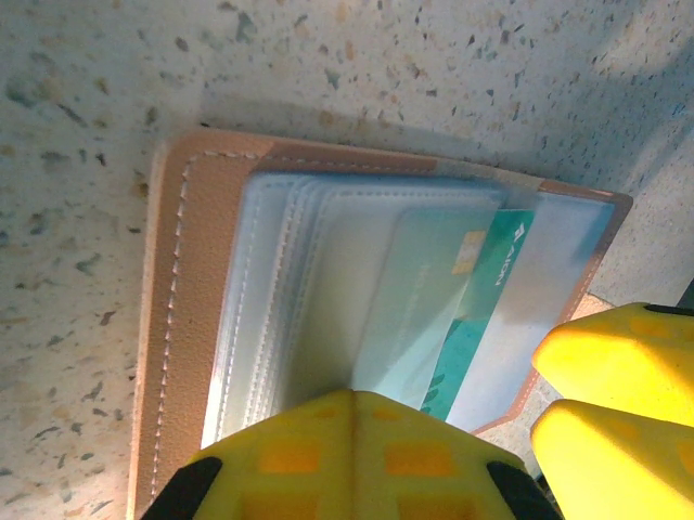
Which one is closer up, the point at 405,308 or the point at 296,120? The point at 296,120.
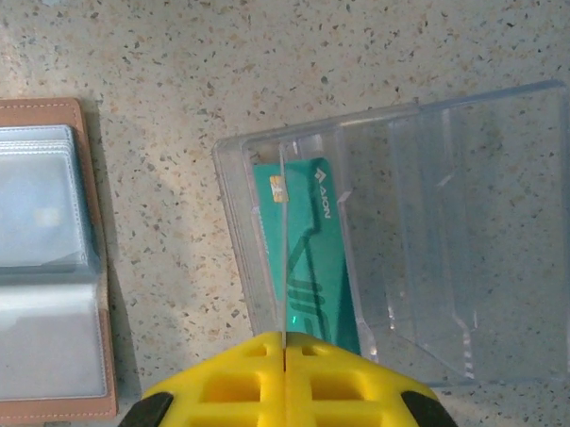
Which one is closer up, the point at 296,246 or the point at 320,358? The point at 320,358.
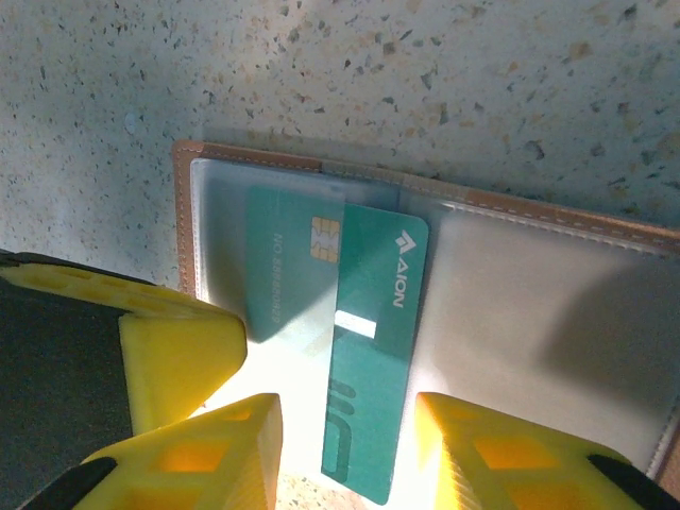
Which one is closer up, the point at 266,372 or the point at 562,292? The point at 562,292.
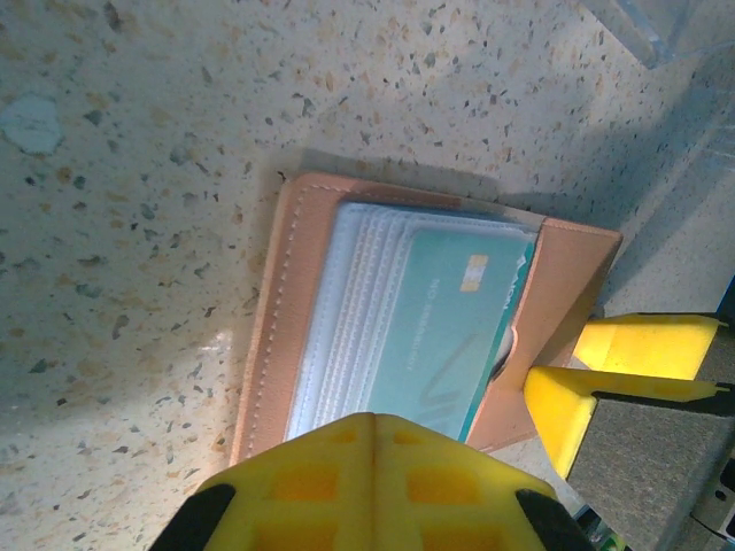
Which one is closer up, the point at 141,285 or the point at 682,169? The point at 141,285.
